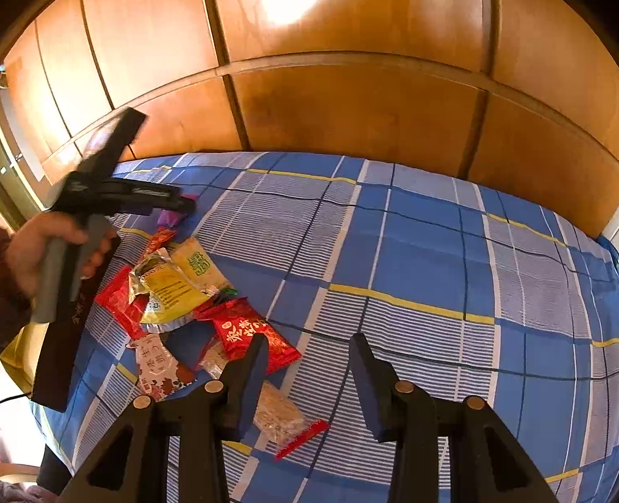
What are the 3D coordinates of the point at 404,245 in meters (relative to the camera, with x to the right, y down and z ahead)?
(0.097, -0.007, 0.241)

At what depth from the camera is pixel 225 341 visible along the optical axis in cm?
16.9

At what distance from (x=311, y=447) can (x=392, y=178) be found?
318mm

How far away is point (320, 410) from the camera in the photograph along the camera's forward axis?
15.4 centimetres

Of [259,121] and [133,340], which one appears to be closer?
[133,340]

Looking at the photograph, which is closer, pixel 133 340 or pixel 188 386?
pixel 188 386

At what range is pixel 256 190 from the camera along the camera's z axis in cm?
32.1

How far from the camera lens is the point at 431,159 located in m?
0.335

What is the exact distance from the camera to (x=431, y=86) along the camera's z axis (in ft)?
0.823

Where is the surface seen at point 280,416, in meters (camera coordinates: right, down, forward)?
(-0.019, 0.106, 0.134)

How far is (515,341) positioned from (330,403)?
0.182 metres

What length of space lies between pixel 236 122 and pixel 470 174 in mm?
407

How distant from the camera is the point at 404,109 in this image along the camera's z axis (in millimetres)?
293

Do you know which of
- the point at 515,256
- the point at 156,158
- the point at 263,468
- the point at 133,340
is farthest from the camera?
the point at 156,158

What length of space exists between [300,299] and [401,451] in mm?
175

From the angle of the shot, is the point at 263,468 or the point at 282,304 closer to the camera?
the point at 263,468

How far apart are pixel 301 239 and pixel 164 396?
201mm

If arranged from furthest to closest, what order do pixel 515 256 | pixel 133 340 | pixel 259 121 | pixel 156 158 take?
pixel 156 158, pixel 259 121, pixel 515 256, pixel 133 340

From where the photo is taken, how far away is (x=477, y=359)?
0.529 ft

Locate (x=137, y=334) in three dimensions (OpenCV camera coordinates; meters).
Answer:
(-0.168, 0.076, 0.189)

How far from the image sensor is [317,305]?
0.211 metres

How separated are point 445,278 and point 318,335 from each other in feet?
0.437

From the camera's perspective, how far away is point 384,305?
204mm
